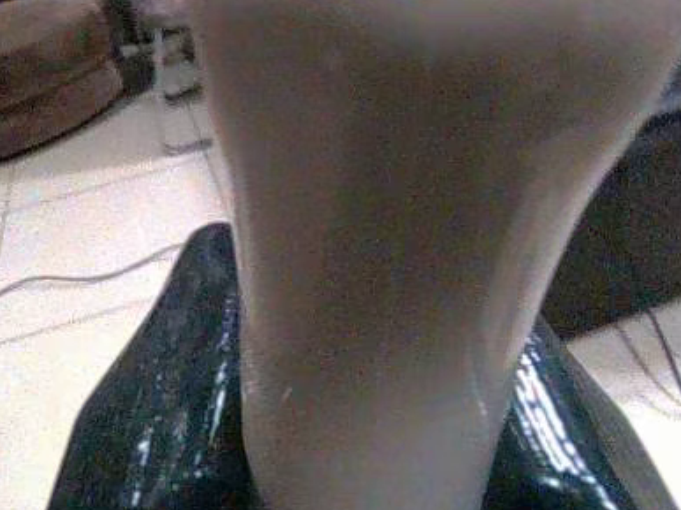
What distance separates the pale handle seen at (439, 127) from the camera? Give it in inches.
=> Roughly 2.2 in.
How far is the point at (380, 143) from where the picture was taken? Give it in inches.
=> Roughly 2.1 in.
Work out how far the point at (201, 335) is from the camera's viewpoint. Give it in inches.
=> Roughly 2.5 in.
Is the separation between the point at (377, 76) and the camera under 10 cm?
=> Yes.
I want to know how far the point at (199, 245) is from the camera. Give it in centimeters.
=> Roughly 9.2 cm.
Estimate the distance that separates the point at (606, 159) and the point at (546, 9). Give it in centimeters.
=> Roughly 2.1 cm.
